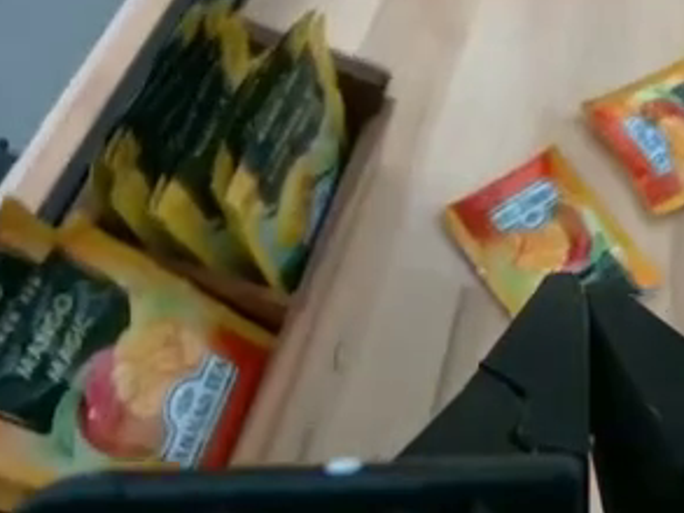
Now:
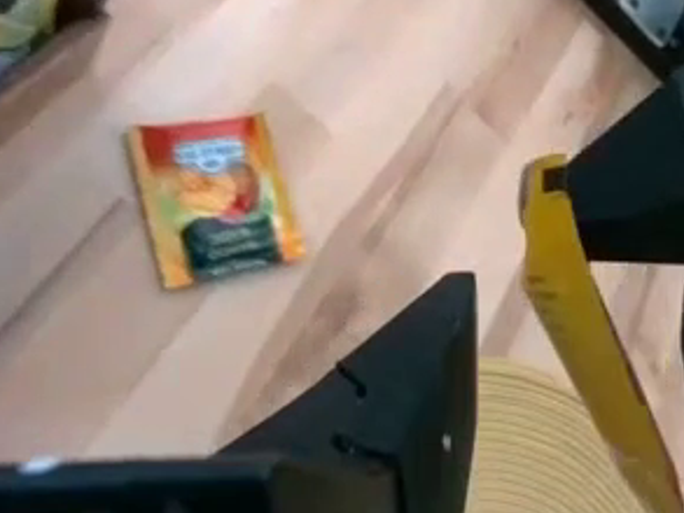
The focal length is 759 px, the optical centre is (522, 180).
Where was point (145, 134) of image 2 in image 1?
[458, 211]
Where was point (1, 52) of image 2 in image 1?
[321, 179]
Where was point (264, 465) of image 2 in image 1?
on the gripper
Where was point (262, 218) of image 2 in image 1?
[602, 254]
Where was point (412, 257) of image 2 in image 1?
out of view
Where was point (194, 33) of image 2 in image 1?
[453, 89]
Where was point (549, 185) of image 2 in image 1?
moved
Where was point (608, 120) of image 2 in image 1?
out of view
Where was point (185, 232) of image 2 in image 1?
hidden
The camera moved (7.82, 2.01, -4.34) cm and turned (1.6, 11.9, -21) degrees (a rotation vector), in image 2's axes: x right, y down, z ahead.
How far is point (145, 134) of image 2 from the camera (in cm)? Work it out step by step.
Same point in image 1: (458, 211)
Lens distortion: small
Corrected for the turn = (458, 211) rotated by (-1.6, -11.9, 21) degrees = (286, 178)
Disparity in x = 286 − 145 = 141 px
Pixels from centre = 286 − 522 = -236 px
Depth = (focal length × move right − pixels from centre × move ahead) ÷ disparity = (759 × 7.82 − (-236) × (-4.34)) ÷ 141 = (5935.38 − 1024.24) ÷ 141 = 4911.14 ÷ 141 = 34.8 cm
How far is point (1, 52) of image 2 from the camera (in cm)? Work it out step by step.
Same point in image 1: (321, 179)
Lens distortion: too large to triangulate
Estimated depth ≈ 26.8 cm
